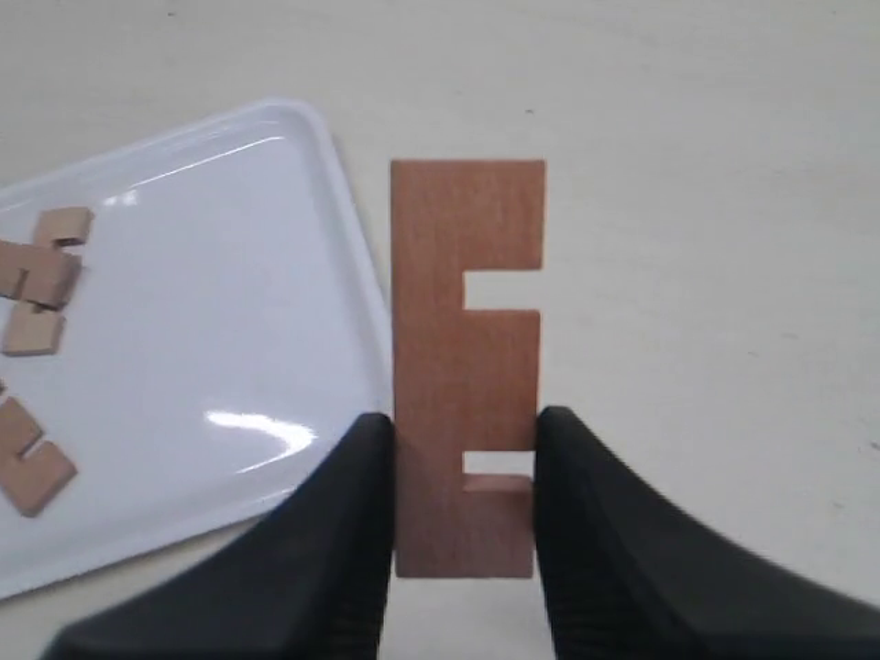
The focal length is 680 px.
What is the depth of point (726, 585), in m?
0.063
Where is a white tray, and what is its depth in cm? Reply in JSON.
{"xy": [206, 316], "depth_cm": 30.3}
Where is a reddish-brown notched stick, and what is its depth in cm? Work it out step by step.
Pixel: (461, 303)
Endpoints: (468, 161), (468, 578)
Apparent size = 578 - 161 = 417 px
Actual size ≈ 7.2 cm
Depth = focal length · actual size / apparent size = 680 · 7.2 / 417 = 11.7 cm
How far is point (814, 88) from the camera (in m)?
0.304
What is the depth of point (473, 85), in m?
0.338
